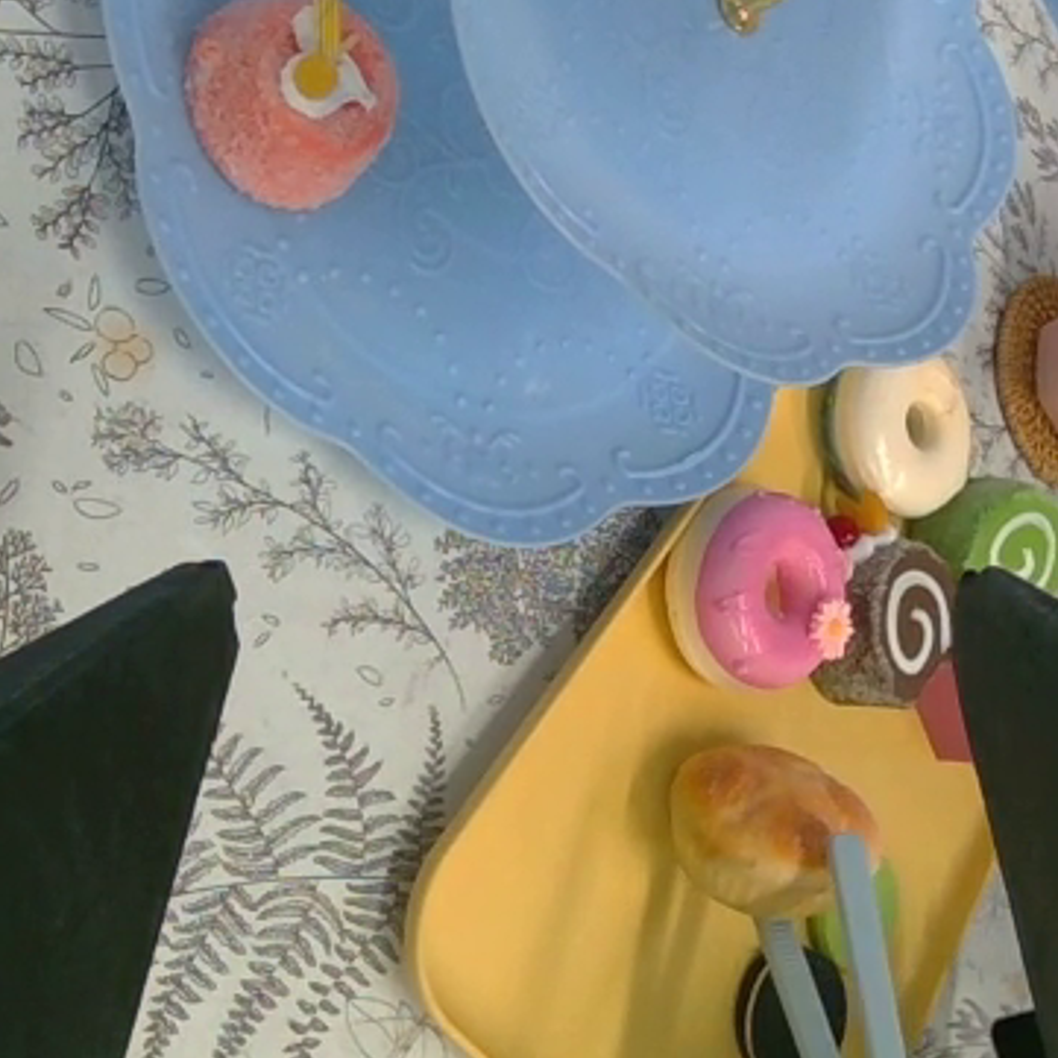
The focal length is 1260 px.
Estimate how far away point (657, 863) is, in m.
0.405
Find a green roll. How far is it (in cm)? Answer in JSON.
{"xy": [1000, 537], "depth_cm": 49.1}
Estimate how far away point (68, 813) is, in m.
0.105
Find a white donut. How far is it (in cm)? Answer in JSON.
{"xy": [901, 432], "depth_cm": 46.9}
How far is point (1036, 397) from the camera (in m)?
0.581
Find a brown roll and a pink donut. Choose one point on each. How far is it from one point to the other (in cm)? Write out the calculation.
Brown roll: pixel (895, 622), depth ≈ 44.6 cm
Pink donut: pixel (766, 590), depth ≈ 40.8 cm
Difference across the image ≈ 5.3 cm
Depth difference = 44.6 - 40.8 = 3.8 cm
Straight-line distance = sqrt(difference across the image^2 + depth difference^2) = sqrt(5.3^2 + 3.8^2) = 6.5 cm
